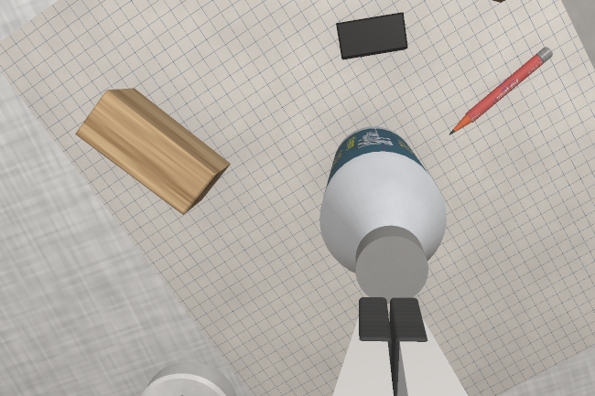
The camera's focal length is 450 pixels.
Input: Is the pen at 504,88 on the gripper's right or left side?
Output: right
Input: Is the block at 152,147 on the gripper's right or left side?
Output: left
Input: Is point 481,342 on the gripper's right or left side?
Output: right
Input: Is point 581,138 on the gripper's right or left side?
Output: right
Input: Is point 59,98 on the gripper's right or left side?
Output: left
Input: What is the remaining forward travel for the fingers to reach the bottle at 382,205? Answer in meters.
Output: 0.078 meters
